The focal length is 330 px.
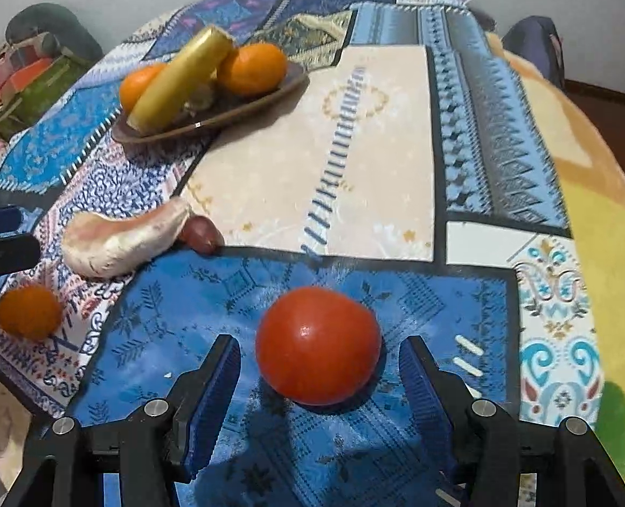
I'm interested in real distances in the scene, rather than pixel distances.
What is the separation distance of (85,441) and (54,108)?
65.2 centimetres

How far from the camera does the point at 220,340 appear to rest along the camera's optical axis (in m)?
0.104

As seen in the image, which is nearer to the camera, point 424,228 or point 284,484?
point 284,484

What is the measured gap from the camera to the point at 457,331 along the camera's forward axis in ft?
0.449

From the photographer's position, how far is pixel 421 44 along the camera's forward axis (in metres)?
0.328

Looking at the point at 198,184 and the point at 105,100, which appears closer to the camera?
the point at 198,184

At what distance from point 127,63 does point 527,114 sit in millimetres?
604

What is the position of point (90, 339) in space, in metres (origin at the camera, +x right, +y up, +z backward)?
(-0.130, -0.050, -0.159)

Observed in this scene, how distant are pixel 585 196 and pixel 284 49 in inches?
14.21

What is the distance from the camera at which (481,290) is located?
5.69 inches

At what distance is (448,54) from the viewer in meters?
0.266

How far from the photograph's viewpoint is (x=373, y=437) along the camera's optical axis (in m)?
0.121

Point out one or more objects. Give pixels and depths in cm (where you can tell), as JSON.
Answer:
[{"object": "red tomato", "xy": [319, 345], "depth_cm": 11.2}, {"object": "yellow blanket", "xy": [606, 239]}, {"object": "blue patchwork cloth", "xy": [489, 131], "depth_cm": 20.7}, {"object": "dark plate", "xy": [267, 99], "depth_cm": 23.3}, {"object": "pomelo segment", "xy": [122, 242], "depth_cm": 17.3}]

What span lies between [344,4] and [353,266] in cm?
44.9

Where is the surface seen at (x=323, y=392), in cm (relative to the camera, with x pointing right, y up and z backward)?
(0.4, -4.9, -11.1)

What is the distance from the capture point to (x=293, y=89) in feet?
0.901

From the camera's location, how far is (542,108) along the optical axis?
217mm

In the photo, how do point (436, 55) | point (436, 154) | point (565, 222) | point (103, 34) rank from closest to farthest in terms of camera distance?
point (565, 222)
point (436, 154)
point (436, 55)
point (103, 34)
